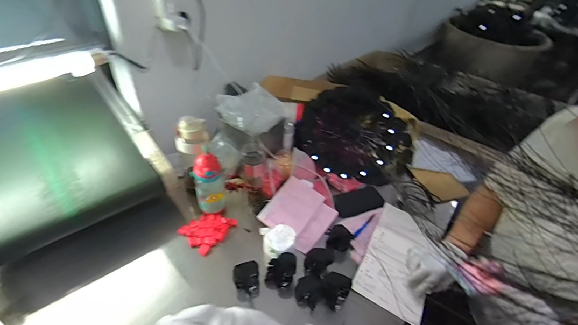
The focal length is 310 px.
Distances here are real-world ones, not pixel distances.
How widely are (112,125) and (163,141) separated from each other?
6.02 inches

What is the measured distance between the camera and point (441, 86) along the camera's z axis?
153.5 centimetres

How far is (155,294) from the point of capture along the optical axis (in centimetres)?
95.8

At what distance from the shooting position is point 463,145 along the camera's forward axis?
4.046 ft

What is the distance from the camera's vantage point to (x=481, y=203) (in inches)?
40.53

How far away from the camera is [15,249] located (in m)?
0.669

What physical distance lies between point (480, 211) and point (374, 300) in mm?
544

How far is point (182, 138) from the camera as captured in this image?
0.835 meters

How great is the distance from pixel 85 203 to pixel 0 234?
0.164 m

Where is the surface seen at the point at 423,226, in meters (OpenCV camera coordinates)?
(0.402, 0.191, 0.925)

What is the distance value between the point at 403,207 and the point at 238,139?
556 millimetres

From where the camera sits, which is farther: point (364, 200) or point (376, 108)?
point (376, 108)

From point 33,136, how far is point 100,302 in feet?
1.644

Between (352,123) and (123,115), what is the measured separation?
76.6cm

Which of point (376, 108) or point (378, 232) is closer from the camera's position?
point (378, 232)

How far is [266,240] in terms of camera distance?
0.791 m

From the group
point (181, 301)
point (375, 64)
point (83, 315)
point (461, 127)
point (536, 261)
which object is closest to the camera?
point (536, 261)

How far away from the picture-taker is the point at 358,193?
3.319 feet

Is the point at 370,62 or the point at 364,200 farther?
the point at 370,62

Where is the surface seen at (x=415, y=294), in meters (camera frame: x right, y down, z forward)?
(0.309, 0.323, 0.754)

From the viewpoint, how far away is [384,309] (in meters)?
0.731

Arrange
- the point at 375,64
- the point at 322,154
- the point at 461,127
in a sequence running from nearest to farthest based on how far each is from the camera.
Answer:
the point at 322,154 → the point at 461,127 → the point at 375,64

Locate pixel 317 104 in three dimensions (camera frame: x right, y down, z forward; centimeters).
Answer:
(10.4, -20.9, 111.5)
